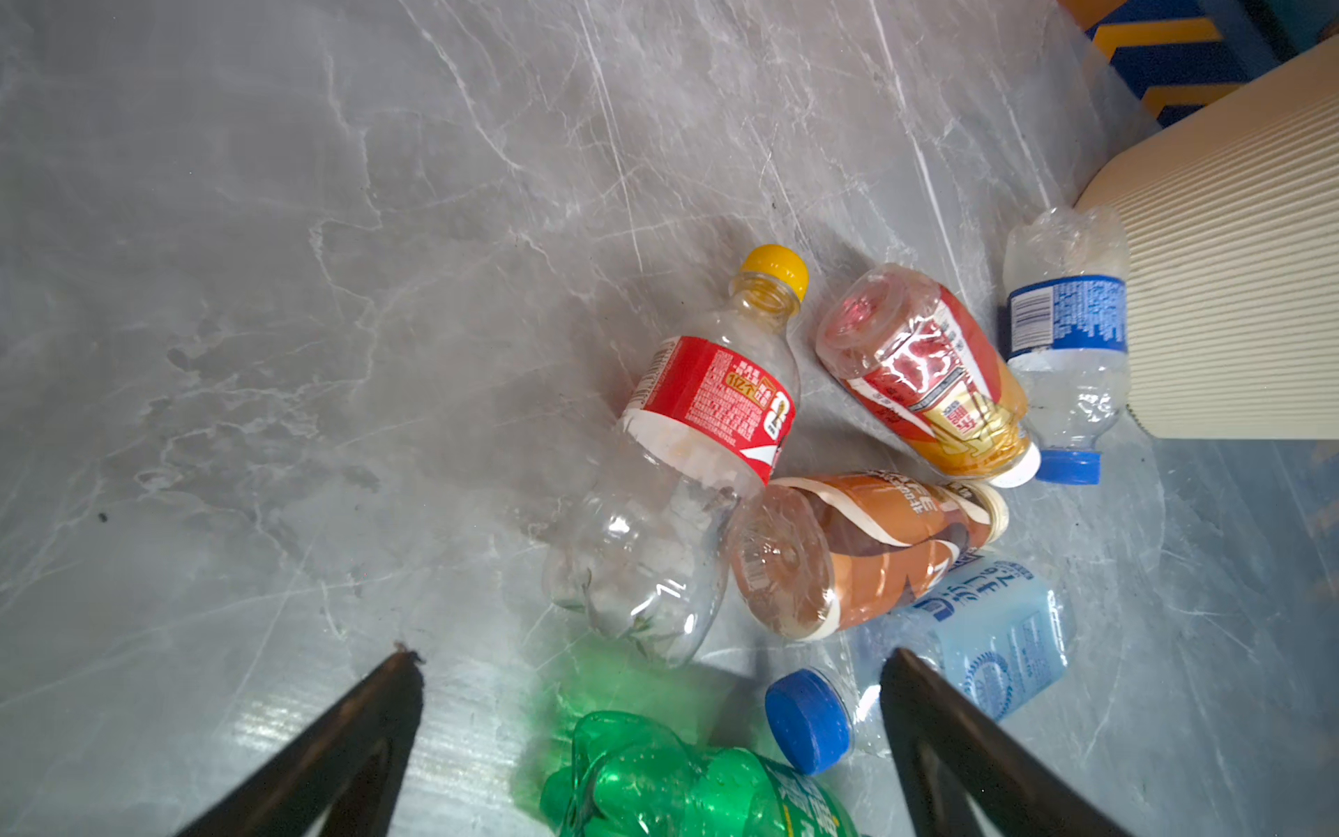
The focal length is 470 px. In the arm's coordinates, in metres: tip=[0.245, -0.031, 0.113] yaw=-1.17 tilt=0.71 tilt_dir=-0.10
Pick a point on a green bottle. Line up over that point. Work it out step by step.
Green bottle: at (639, 786)
Where the gripper would land: (553, 588)
Gap right in the image ≈ 0.022 m
Gap up in the image ≈ -0.052 m
Image right, in the arm's axes = (cos(yaw), sin(yaw)) = (cos(-1.17), sin(-1.17)) = (0.390, -0.921)
Image up, in the arm's axes = (-sin(yaw), cos(yaw)) = (0.921, 0.390)
Move = gap right × image right + gap up × image up = 0.022 × (0.390, -0.921) + (-0.052) × (0.921, 0.390) = (-0.039, -0.041) m
Goal = tip + move = (0.245, -0.031) + (-0.039, -0.041) = (0.206, -0.072) m
Length of the move = √((-0.039)² + (-0.041)²) = 0.057 m
Lined up before moving (within 0.02 m)? 0.057 ≥ 0.02, so no
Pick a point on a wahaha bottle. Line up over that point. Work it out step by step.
Wahaha bottle: at (634, 568)
Where the gripper would land: (553, 588)
Gap right in the image ≈ 0.015 m
Gap up in the image ≈ 0.013 m
Image right, in the arm's axes = (cos(yaw), sin(yaw)) = (cos(-1.17), sin(-1.17)) = (0.390, -0.921)
Image up, in the arm's axes = (-sin(yaw), cos(yaw)) = (0.921, 0.390)
Move = gap right × image right + gap up × image up = 0.015 × (0.390, -0.921) + 0.013 × (0.921, 0.390) = (0.018, -0.009) m
Goal = tip + move = (0.245, -0.031) + (0.018, -0.009) = (0.263, -0.040) m
Length of the move = √(0.018² + (-0.009)²) = 0.02012 m
Lined up before moving (within 0.02 m)? 0.02012 ≥ 0.02, so no
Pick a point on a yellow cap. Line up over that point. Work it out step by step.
Yellow cap: at (774, 259)
Where the gripper would land: (553, 588)
Gap right in the image ≈ 0.081 m
Gap up in the image ≈ 0.123 m
Image right, in the arm's axes = (cos(yaw), sin(yaw)) = (cos(-1.17), sin(-1.17)) = (0.390, -0.921)
Image up, in the arm's axes = (-sin(yaw), cos(yaw)) = (0.921, 0.390)
Move = gap right × image right + gap up × image up = 0.081 × (0.390, -0.921) + 0.123 × (0.921, 0.390) = (0.145, -0.027) m
Goal = tip + move = (0.245, -0.031) + (0.145, -0.027) = (0.390, -0.058) m
Length of the move = √(0.145² + (-0.027)²) = 0.147 m
Lined up before moving (within 0.02 m)? 0.147 ≥ 0.02, so no
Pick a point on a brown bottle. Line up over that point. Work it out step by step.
Brown bottle: at (839, 547)
Where the gripper would land: (553, 588)
Gap right in the image ≈ 0.089 m
Gap up in the image ≈ 0.015 m
Image right, in the arm's axes = (cos(yaw), sin(yaw)) = (cos(-1.17), sin(-1.17)) = (0.390, -0.921)
Image up, in the arm's axes = (-sin(yaw), cos(yaw)) = (0.921, 0.390)
Move = gap right × image right + gap up × image up = 0.089 × (0.390, -0.921) + 0.015 × (0.921, 0.390) = (0.049, -0.076) m
Goal = tip + move = (0.245, -0.031) + (0.049, -0.076) = (0.294, -0.107) m
Length of the move = √(0.049² + (-0.076)²) = 0.090 m
Lined up before moving (within 0.02 m)? 0.090 ≥ 0.02, so no
